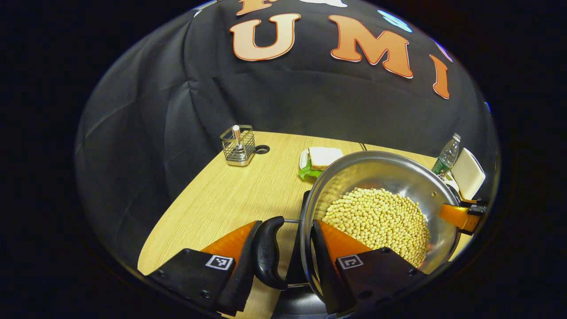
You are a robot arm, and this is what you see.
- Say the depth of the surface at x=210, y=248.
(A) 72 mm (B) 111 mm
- A
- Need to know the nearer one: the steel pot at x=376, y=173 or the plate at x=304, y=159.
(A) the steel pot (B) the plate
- A
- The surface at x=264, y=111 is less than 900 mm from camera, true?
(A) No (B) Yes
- B
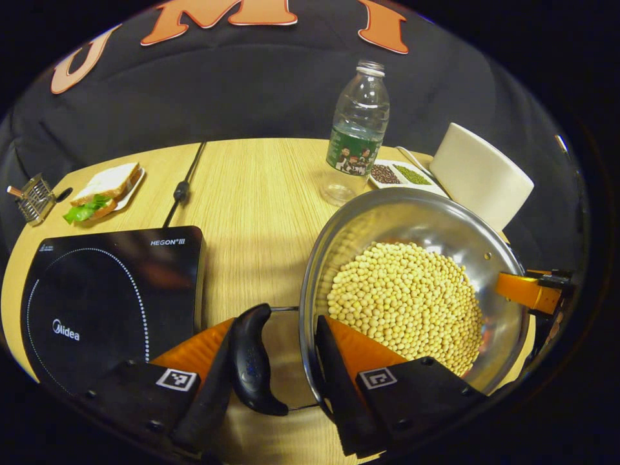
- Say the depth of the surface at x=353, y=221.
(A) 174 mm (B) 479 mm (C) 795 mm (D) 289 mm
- A
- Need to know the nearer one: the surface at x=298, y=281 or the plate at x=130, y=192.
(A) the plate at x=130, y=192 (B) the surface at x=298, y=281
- B
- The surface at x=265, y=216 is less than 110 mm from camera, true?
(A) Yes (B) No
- B
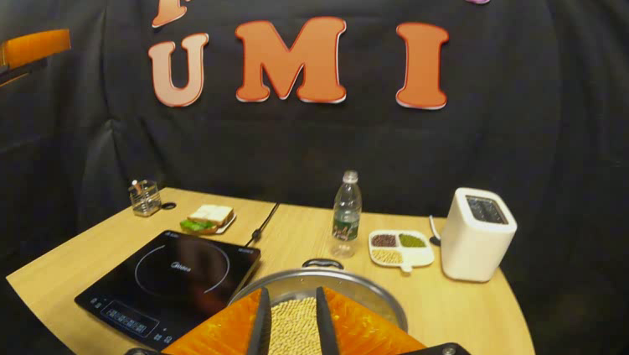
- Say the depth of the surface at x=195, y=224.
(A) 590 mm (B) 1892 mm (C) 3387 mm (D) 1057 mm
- A
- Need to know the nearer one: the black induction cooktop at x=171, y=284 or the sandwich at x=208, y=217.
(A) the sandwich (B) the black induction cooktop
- B
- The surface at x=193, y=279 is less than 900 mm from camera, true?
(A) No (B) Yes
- B
